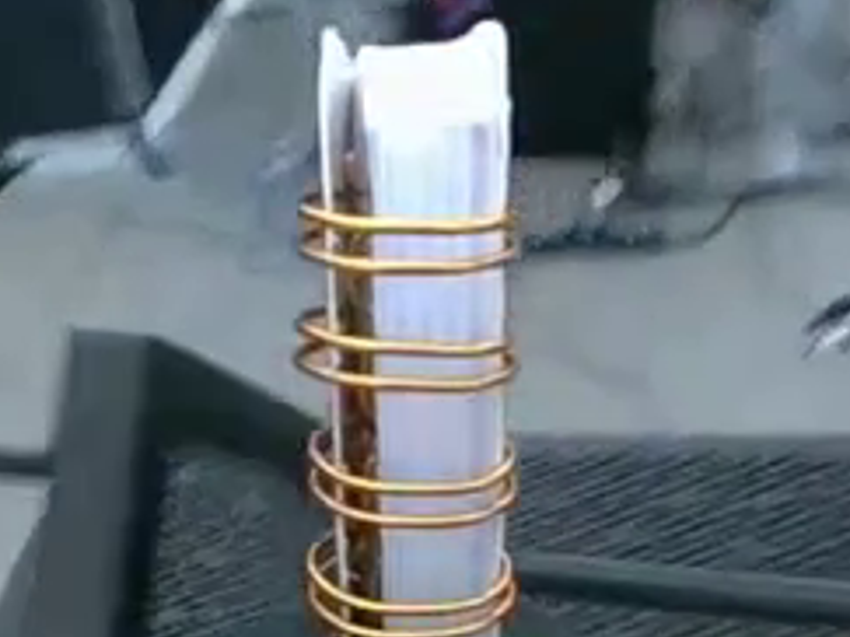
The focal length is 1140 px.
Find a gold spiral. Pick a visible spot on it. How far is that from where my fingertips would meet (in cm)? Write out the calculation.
Where the fingertips would meet: at (388, 617), depth ≈ 10.9 cm
Gold spiral: at (344, 348), depth ≈ 8.0 cm
Ahead = object depth - fingertip depth = 8.0 - 10.9 = -2.9 cm
Right of the fingertips ≈ -0.6 cm
Down from the fingertips ≈ -2.4 cm
Distance = √(ahead² + right² + down²) = √((-2.9)² + (-0.6)² + (-2.4)²) = 3.8 cm
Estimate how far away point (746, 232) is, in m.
2.039
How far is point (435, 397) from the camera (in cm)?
8.0
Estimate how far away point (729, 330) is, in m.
1.818
